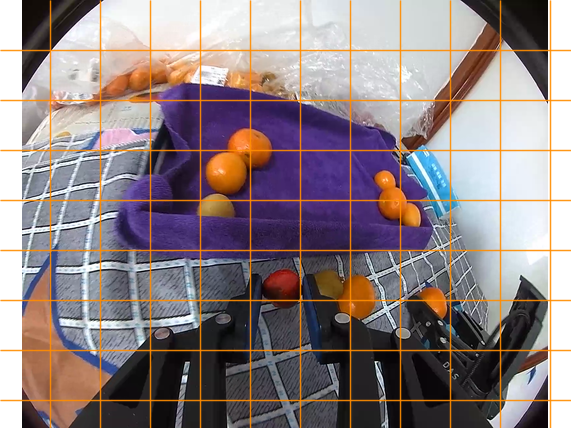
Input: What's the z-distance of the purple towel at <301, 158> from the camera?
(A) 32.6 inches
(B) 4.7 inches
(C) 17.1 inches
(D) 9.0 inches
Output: (D) 9.0 inches
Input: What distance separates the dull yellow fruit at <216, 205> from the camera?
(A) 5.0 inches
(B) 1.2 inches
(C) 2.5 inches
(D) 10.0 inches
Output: (A) 5.0 inches
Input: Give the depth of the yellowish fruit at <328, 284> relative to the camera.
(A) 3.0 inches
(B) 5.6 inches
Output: (B) 5.6 inches
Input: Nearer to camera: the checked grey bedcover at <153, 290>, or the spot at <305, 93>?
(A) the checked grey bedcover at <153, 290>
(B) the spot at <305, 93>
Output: (A) the checked grey bedcover at <153, 290>
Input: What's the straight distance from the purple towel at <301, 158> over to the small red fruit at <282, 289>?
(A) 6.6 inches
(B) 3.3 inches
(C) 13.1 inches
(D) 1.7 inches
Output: (A) 6.6 inches
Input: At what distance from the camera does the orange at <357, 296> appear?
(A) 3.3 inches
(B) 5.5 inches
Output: (B) 5.5 inches
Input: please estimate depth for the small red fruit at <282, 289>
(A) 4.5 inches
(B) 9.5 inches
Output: (A) 4.5 inches
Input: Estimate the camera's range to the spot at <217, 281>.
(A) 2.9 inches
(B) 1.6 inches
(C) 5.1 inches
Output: (C) 5.1 inches
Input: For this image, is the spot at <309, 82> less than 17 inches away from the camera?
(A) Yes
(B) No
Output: (A) Yes
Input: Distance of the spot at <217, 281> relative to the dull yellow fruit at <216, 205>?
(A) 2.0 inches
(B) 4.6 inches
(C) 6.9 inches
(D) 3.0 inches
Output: (A) 2.0 inches
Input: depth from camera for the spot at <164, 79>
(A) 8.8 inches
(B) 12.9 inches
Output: (A) 8.8 inches
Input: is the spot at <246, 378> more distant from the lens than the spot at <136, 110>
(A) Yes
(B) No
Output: (B) No
